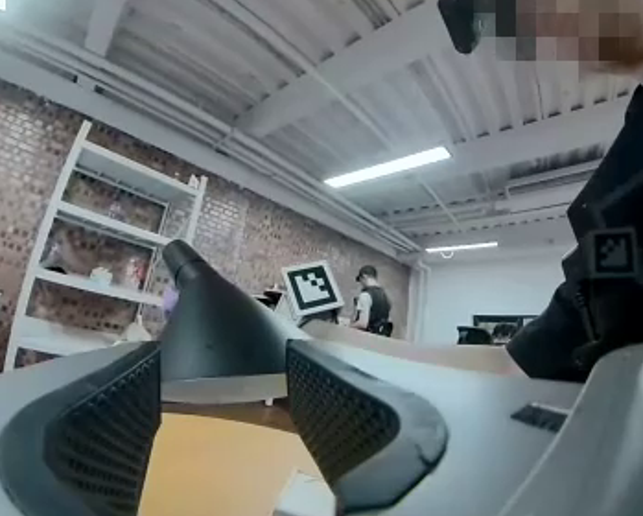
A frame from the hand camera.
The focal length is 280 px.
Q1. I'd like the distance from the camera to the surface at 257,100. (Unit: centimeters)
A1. The surface at 257,100 sits about 233.0 cm away.

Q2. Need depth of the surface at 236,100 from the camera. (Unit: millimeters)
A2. Somewhere near 2322 mm.

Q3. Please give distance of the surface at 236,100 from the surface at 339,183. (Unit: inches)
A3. 51.7 in or so.

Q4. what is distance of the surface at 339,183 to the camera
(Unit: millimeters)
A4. It's 2734 mm away.

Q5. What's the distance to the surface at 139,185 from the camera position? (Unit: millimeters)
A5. Approximately 1797 mm.

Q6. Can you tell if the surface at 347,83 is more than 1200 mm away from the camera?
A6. Yes

